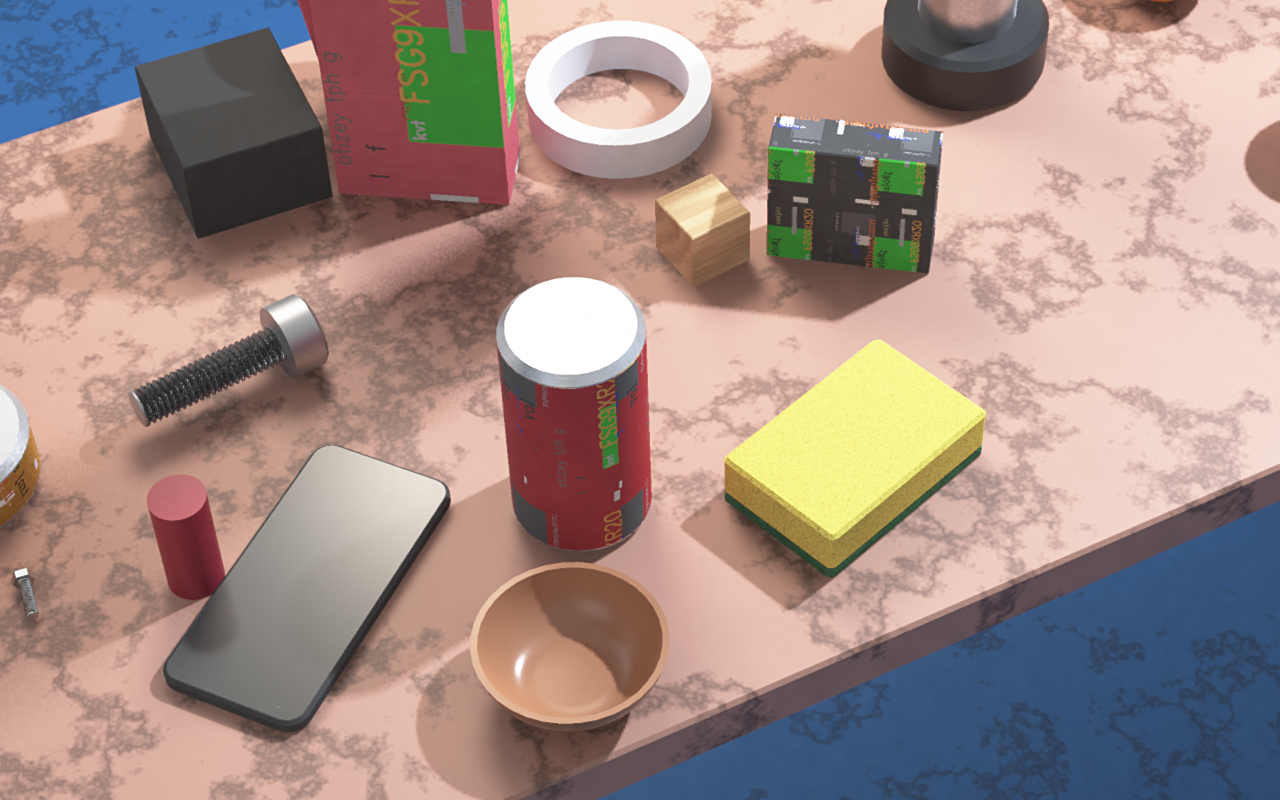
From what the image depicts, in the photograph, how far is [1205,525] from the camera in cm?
124.7

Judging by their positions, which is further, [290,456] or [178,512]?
[290,456]

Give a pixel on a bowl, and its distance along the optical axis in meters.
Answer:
(570, 645), 1.178 meters

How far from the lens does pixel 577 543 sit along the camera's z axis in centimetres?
120.9

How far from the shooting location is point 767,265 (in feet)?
4.395

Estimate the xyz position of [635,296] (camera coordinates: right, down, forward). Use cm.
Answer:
(-0.2, -5.2, 132.7)

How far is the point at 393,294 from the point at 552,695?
0.877 feet

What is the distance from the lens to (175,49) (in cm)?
239.2

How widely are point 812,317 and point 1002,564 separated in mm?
178

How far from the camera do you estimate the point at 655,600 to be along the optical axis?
3.810 feet

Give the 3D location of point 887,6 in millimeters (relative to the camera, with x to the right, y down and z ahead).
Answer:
(135, -214, 1422)

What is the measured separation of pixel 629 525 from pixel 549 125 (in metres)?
0.265

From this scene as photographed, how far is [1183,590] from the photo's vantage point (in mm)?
1953

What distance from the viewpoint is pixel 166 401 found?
4.122ft

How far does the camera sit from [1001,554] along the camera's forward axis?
3.974 feet

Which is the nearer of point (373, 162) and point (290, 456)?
point (290, 456)

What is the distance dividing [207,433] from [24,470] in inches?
3.59

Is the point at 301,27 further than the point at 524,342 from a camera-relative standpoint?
Yes
